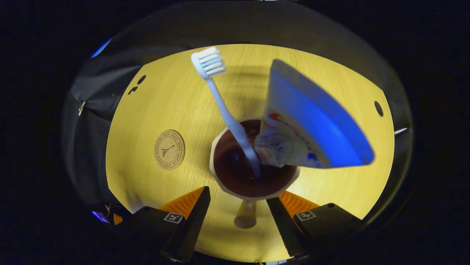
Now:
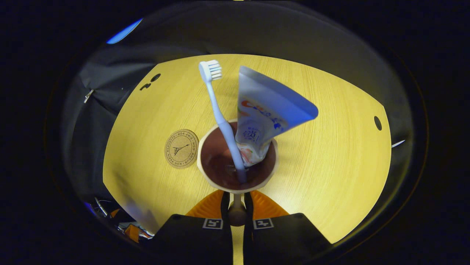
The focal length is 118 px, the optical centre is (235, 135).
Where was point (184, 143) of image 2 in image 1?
[170, 144]
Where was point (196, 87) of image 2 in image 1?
[178, 85]
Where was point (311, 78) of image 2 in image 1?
[301, 63]
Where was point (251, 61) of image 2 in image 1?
[234, 50]
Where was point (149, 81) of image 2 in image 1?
[136, 84]
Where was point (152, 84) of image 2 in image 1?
[139, 86]
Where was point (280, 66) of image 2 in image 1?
[266, 53]
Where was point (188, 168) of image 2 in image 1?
[176, 168]
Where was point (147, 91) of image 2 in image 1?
[135, 94]
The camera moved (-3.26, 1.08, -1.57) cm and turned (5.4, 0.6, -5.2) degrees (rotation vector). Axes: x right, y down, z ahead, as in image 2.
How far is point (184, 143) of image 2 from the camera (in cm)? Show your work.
In image 1: (170, 144)
Lens distortion: too large to triangulate
Estimated depth: about 23.4 cm
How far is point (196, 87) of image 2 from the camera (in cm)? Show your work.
In image 1: (178, 85)
Lens distortion: too large to triangulate
Estimated depth: about 29.0 cm
